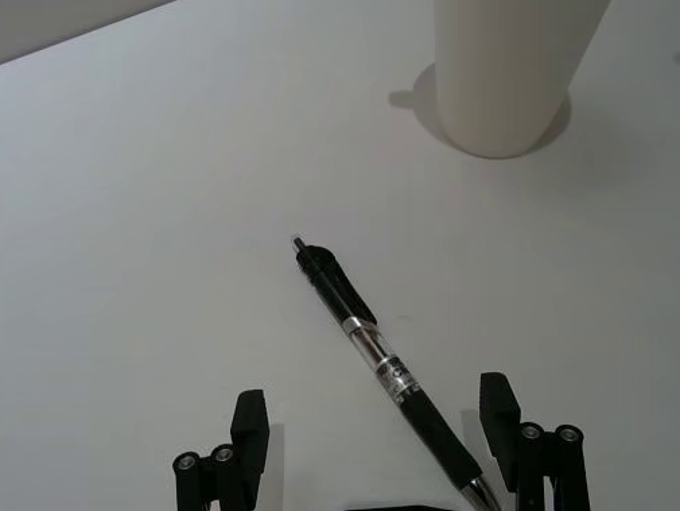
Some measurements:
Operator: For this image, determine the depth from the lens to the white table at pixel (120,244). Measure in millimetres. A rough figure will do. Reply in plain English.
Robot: It's 298 mm away.
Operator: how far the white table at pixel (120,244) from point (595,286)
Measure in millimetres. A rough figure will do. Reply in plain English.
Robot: Roughly 262 mm in a straight line.
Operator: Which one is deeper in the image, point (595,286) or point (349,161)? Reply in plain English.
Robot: It would be point (349,161).
